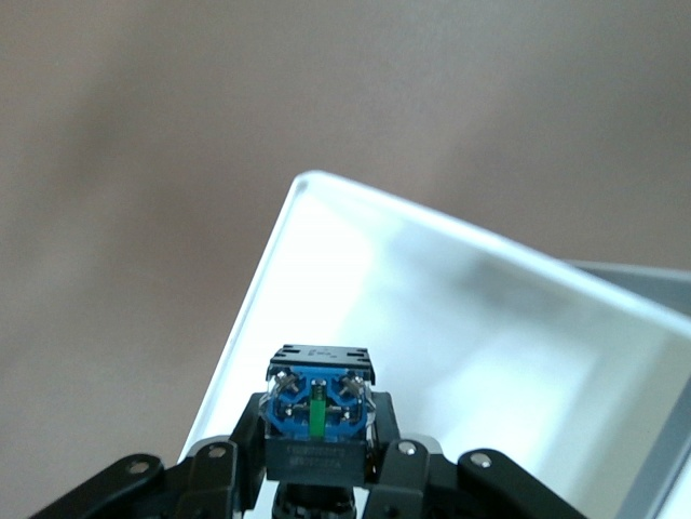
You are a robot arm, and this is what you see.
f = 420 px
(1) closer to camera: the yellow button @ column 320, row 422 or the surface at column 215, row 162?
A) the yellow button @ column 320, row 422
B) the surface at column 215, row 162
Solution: A
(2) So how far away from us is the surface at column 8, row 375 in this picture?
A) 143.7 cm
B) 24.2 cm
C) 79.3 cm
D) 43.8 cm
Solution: D
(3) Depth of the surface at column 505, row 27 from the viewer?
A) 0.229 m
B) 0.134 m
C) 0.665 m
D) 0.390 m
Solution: D
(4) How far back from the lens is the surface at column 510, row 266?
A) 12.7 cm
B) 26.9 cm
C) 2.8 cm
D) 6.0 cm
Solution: B
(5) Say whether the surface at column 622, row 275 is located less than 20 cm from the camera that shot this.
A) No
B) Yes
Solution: A
